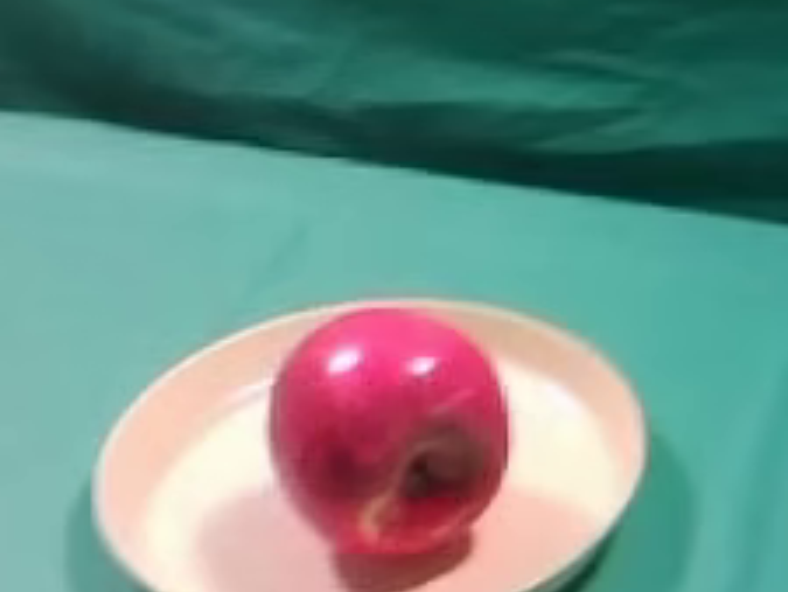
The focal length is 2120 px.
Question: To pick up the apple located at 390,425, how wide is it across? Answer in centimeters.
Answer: Something like 6.8 cm.

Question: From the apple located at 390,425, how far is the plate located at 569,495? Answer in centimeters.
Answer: About 10.6 cm apart.

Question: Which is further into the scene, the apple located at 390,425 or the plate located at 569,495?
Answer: That would be the plate.

